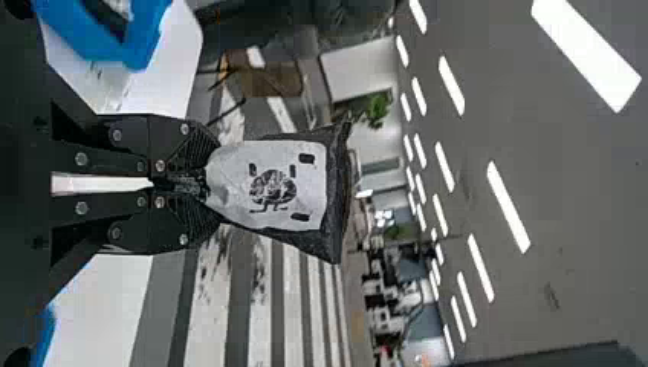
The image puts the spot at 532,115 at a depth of 324 cm.
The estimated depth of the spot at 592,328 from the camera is 297 cm.
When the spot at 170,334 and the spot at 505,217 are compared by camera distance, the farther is the spot at 505,217.
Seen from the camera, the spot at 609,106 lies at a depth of 218 cm.
